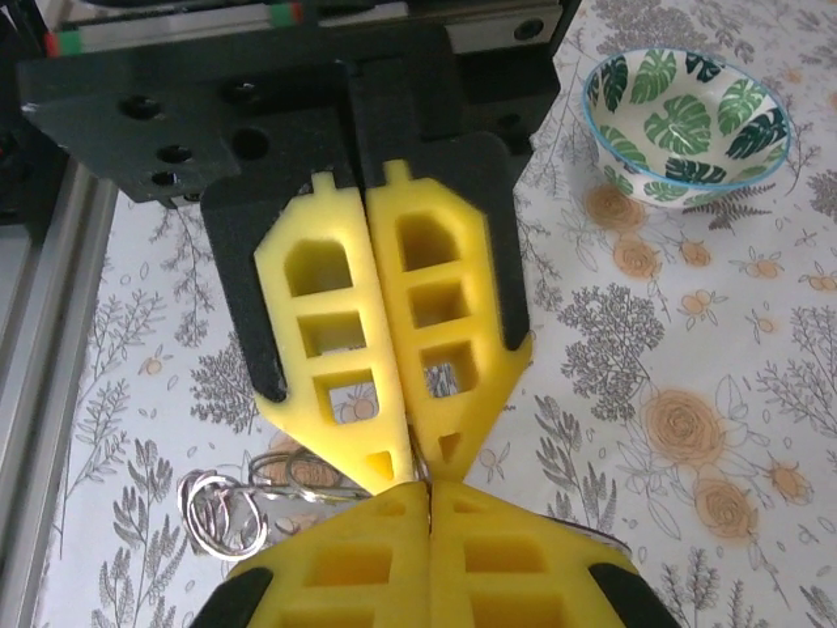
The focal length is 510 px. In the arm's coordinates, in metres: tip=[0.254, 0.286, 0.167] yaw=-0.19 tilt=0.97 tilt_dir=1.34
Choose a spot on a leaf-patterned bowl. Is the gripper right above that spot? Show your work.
Leaf-patterned bowl: pixel (687, 130)
Going straight down, the gripper lands at: (405, 570)
Offset right in the image ≈ 0.192 m
Offset up in the image ≈ 0.265 m
Image right, in the arm's axes = (cos(yaw), sin(yaw)) = (cos(-0.19), sin(-0.19)) = (0.982, -0.189)
Image up, in the arm's axes = (-sin(yaw), cos(yaw)) = (0.189, 0.982)
Move = offset right × image right + offset up × image up = 0.192 × (0.982, -0.189) + 0.265 × (0.189, 0.982) = (0.239, 0.224) m
New position = tip + move = (0.254, 0.286) + (0.239, 0.224) = (0.493, 0.510) m
Distance to move = √(0.239² + 0.224²) = 0.328 m
Lined up (within 0.02 m)? 0.328 ≥ 0.02, so no
